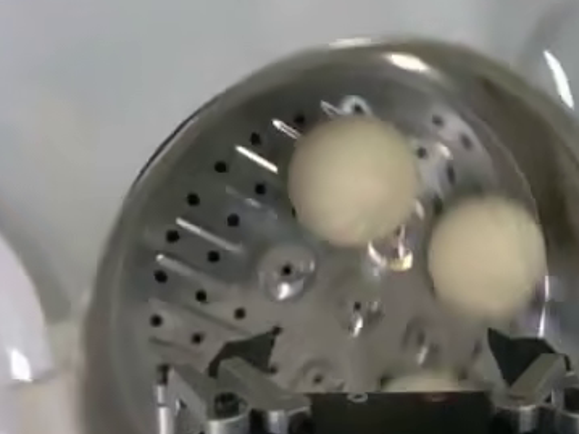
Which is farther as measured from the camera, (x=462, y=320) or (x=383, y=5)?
(x=383, y=5)

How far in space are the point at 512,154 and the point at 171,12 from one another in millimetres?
279

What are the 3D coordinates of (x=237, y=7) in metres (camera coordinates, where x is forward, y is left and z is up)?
(0.437, 0.040, 0.168)

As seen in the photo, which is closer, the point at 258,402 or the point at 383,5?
the point at 258,402

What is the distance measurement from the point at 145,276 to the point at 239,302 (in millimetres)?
53

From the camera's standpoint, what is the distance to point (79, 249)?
43.3cm

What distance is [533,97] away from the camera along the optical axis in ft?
0.853

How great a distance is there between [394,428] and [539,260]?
0.205m

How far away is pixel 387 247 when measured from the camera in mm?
327

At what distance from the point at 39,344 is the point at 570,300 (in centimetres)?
37.8

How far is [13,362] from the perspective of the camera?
16.40 inches

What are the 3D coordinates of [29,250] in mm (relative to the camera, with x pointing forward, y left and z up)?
(425, 192, -26)

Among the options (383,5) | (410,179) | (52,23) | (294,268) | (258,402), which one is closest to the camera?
(258,402)

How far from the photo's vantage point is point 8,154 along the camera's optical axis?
0.415 m

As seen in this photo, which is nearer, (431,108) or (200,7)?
(431,108)

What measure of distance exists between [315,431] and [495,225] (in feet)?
0.663

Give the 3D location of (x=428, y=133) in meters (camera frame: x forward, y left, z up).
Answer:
(0.323, -0.087, 0.052)

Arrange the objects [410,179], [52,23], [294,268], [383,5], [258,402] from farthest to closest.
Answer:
[383,5] → [52,23] → [294,268] → [410,179] → [258,402]

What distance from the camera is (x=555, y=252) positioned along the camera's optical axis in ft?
1.097

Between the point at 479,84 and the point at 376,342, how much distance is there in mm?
168

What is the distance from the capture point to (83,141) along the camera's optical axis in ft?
1.389

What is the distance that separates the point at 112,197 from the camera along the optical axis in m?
0.433

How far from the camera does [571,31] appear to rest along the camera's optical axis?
506 mm
